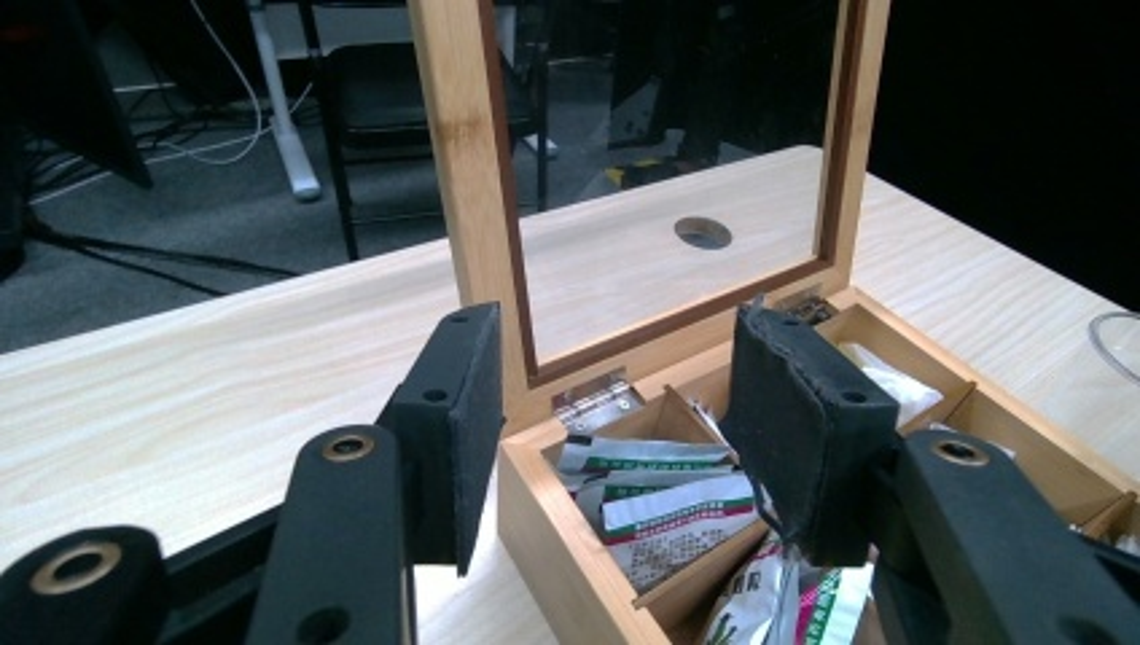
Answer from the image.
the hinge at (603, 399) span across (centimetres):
1.9
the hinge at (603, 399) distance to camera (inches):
10.0
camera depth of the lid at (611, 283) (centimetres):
25.2
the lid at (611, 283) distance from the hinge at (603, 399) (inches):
2.0
